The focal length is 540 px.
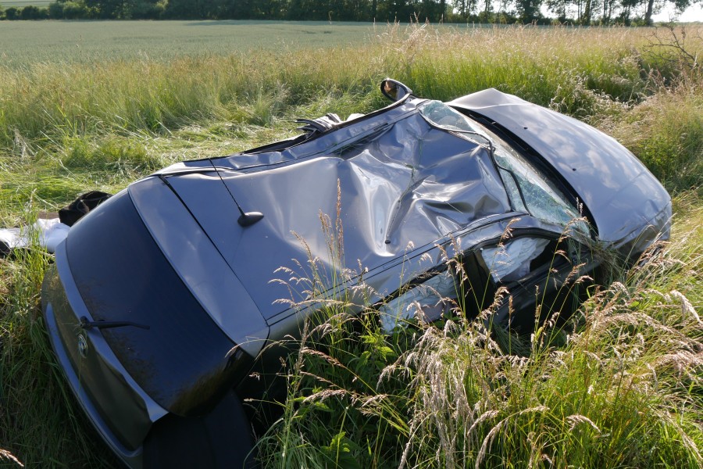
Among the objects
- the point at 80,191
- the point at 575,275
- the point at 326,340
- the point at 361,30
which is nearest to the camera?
the point at 326,340

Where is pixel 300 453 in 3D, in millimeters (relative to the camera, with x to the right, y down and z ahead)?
(-189, 808, 1979)

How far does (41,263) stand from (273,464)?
79.3 inches

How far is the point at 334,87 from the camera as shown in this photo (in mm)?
8727

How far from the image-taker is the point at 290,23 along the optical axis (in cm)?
3141

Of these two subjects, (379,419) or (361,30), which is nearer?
(379,419)

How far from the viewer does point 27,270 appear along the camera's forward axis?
3.07 meters

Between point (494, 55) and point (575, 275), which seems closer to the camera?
point (575, 275)

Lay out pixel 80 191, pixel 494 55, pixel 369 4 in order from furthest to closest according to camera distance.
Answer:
pixel 369 4 → pixel 494 55 → pixel 80 191

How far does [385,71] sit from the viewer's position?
885cm

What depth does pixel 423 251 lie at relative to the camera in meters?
2.42

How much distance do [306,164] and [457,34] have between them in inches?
311

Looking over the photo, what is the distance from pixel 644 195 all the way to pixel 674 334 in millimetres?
1639

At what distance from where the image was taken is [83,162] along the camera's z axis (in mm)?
5594

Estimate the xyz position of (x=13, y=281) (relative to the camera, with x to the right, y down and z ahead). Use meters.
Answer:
(-1.95, 0.27, 3.09)

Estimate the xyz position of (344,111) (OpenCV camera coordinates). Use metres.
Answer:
(-0.11, -1.78, 7.77)

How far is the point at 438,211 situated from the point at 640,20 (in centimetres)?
3109

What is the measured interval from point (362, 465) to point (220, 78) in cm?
745

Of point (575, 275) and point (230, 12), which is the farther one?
point (230, 12)

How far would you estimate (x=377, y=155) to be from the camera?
121 inches

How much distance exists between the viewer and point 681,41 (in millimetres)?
10664

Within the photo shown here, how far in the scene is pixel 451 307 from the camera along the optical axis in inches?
98.3

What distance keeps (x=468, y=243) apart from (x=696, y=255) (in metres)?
2.22
